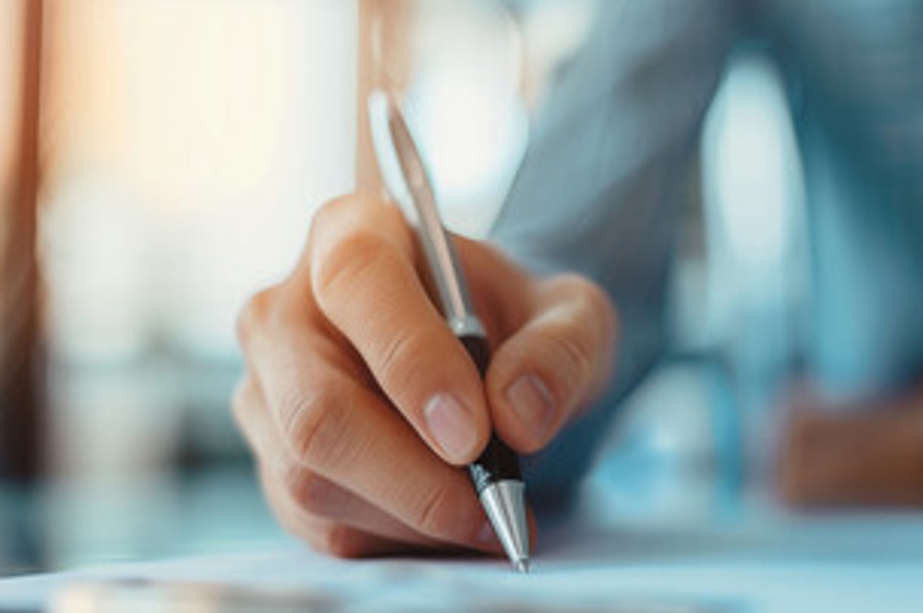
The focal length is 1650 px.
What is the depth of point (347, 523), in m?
0.44
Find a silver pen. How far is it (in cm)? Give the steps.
Pixel: (453, 304)
Opposite edges: (381, 92), (526, 565)
Apparent size = sqrt((526 - 381)^2 + (565 - 92)^2) = 495 px
True size: about 13.7 cm
Depth = focal length * true size / apparent size = 1650 * 13.7 / 495 = 45.7 cm
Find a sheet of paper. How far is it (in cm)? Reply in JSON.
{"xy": [848, 587], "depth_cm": 33.1}
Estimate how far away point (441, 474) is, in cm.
41.9
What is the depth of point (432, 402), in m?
0.41
